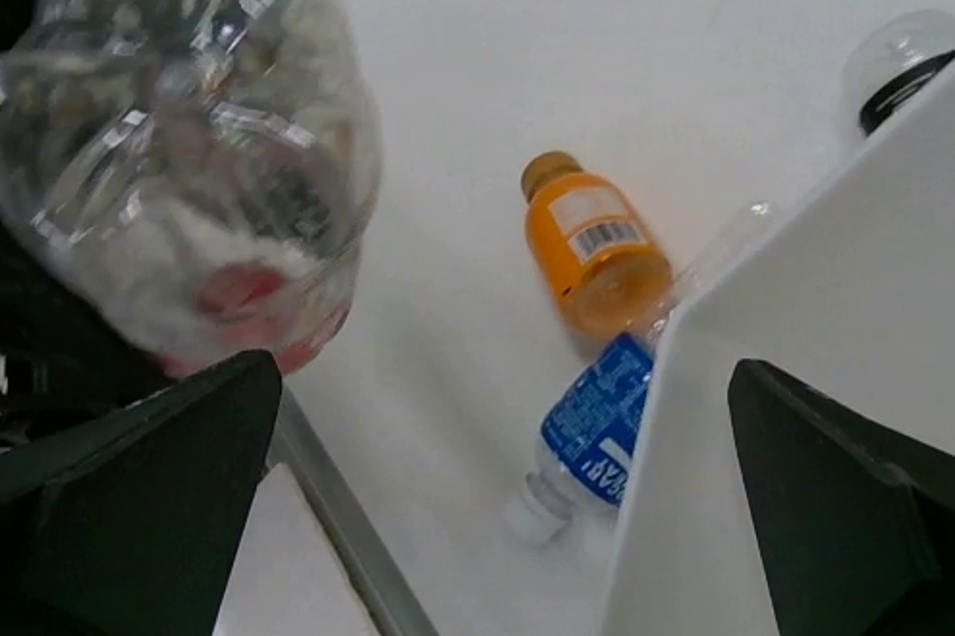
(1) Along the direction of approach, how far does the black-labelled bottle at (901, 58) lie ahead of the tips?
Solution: Depth-wise, along the approach, the black-labelled bottle at (901, 58) lies in front of the fingers by 23.2 centimetres.
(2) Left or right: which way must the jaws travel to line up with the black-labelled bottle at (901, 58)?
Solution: From the hand's current position, the black-labelled bottle at (901, 58) is to the right.
